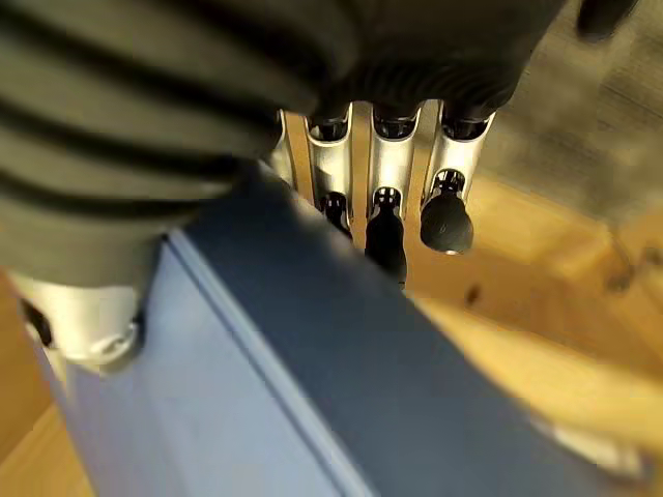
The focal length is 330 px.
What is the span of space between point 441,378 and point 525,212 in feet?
2.45

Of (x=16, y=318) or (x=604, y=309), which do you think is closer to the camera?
(x=16, y=318)

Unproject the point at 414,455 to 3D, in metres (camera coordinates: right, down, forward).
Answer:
(0.018, 0.035, 0.060)

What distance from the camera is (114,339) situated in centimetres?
8.5

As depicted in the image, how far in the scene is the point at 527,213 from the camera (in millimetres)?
683

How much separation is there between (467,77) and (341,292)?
0.06m

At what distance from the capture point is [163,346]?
9.2cm

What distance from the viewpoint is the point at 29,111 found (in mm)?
48

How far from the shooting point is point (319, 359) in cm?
6.6

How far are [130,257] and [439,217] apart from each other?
0.345 feet

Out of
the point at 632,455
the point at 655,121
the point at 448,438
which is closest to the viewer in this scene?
the point at 448,438

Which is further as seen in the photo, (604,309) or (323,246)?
(604,309)

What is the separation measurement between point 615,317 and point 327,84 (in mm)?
752

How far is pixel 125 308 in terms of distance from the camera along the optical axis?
0.271 feet

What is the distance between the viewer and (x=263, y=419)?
0.07 meters

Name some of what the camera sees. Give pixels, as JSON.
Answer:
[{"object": "folder", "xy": [291, 383]}]

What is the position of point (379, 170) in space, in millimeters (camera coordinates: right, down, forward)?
(26, -38, 134)

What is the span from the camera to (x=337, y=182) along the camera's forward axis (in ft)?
0.46
